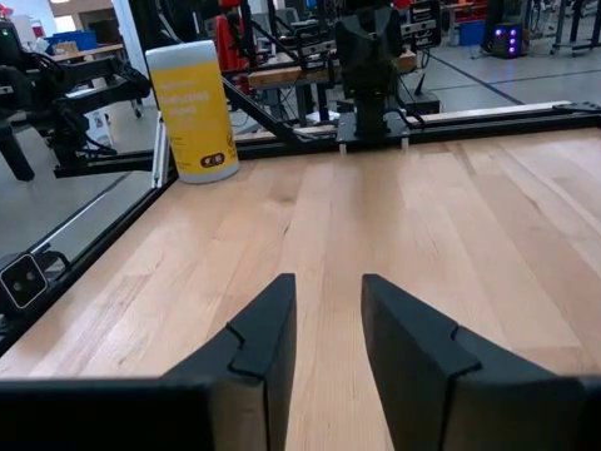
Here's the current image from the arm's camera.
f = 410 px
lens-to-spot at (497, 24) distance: 553.9cm
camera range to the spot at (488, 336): 30.2cm
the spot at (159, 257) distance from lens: 47.5cm
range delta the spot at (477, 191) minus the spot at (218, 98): -12.2cm
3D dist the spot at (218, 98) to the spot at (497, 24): 620.8cm
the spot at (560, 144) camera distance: 62.2cm
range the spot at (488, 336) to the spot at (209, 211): 39.6cm
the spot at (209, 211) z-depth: 57.5cm
